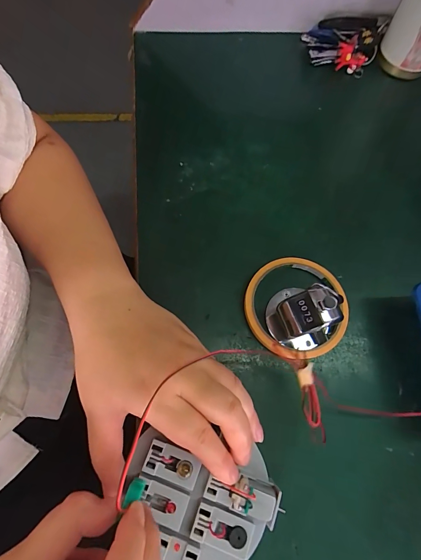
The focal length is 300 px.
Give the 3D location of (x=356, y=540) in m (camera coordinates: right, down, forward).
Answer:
(0.104, 0.187, 0.218)

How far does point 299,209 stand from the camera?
0.309 metres

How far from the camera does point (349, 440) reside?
0.790ft

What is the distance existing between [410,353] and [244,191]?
0.704ft

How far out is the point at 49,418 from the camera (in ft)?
1.046

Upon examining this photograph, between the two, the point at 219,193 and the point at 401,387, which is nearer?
the point at 401,387

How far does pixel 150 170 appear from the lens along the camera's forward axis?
305 millimetres

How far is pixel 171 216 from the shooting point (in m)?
0.303

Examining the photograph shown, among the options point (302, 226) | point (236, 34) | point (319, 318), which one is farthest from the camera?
point (236, 34)

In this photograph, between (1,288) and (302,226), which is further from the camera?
(302,226)

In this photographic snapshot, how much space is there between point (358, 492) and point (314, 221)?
23.3cm

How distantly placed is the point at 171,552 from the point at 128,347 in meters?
0.132

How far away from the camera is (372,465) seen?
0.236 metres

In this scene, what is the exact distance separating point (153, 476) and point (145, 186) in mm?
245

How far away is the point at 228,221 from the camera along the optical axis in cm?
30.4

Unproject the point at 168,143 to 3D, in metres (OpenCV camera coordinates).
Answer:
(-0.045, -0.146, 0.325)

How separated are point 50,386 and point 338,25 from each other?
517 millimetres

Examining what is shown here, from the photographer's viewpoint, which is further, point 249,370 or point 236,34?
point 236,34

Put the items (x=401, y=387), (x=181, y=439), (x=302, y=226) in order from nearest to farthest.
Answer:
1. (x=181, y=439)
2. (x=401, y=387)
3. (x=302, y=226)

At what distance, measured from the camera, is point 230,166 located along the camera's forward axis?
315 millimetres

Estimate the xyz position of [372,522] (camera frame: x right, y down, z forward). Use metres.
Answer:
(0.118, 0.178, 0.222)

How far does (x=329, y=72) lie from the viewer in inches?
14.76

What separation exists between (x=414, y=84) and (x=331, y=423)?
421mm
